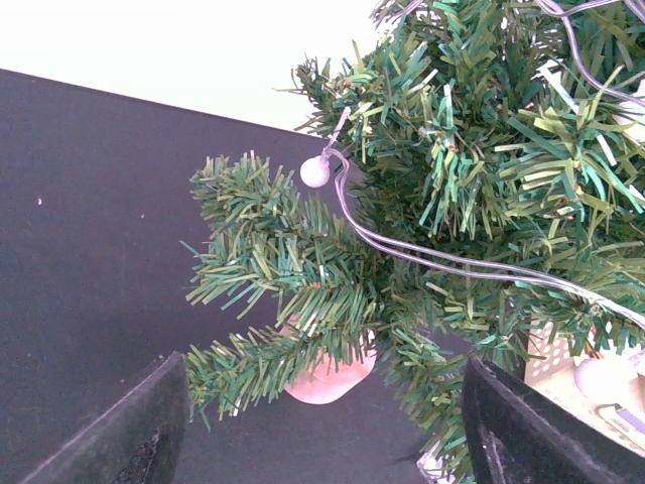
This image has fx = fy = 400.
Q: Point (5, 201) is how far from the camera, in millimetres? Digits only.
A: 347
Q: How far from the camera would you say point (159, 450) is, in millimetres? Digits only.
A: 83
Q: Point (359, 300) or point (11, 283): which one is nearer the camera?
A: point (359, 300)
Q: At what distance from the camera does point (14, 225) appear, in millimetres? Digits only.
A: 337
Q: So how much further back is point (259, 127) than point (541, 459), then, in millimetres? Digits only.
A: 516
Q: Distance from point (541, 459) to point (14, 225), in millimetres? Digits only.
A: 410
